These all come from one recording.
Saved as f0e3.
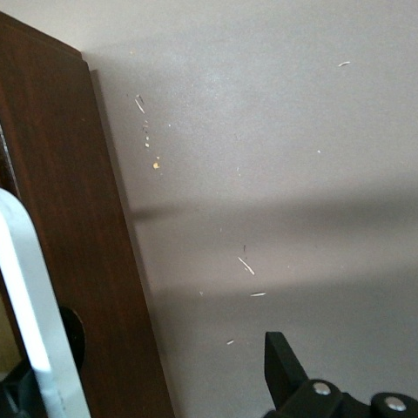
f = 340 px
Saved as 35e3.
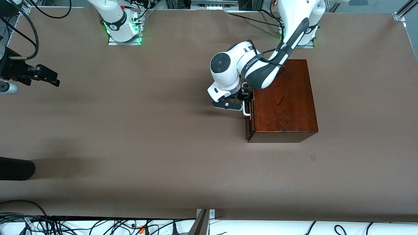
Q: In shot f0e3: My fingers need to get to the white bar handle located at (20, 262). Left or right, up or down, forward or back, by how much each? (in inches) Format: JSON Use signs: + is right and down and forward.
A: {"right_in": -1.8, "down_in": -2.0, "forward_in": -1.9}
